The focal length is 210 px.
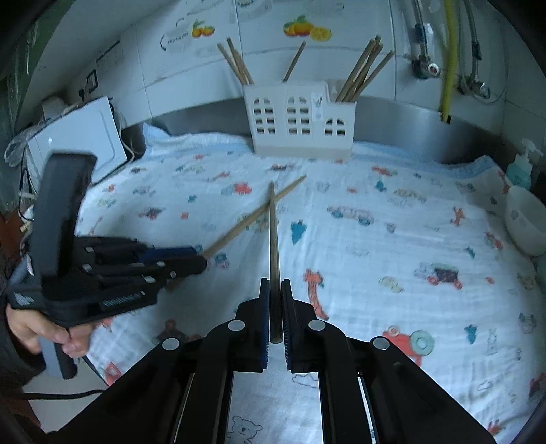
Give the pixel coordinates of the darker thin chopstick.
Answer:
[272, 232]

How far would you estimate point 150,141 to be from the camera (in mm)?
498

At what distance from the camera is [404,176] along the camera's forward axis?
0.295m

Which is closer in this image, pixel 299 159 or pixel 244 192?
pixel 244 192

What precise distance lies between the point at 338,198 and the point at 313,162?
11.8 centimetres

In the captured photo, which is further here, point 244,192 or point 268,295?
point 244,192

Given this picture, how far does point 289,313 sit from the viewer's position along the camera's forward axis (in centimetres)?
8.9

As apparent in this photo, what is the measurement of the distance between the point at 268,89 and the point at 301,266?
0.933 feet

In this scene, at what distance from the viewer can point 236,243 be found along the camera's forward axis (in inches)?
8.57

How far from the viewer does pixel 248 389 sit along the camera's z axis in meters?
0.111

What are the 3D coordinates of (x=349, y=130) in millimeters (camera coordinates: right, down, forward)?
(132, -174, 312)

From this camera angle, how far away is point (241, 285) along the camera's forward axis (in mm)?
178

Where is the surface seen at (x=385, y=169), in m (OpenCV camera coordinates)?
(0.195, -0.109, 0.315)

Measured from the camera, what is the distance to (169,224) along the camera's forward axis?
0.255 metres

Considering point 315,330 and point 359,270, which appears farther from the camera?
point 359,270

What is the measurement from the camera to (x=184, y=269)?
17.0 cm

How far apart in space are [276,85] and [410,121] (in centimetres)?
28.2

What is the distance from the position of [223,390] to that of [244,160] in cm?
38.5
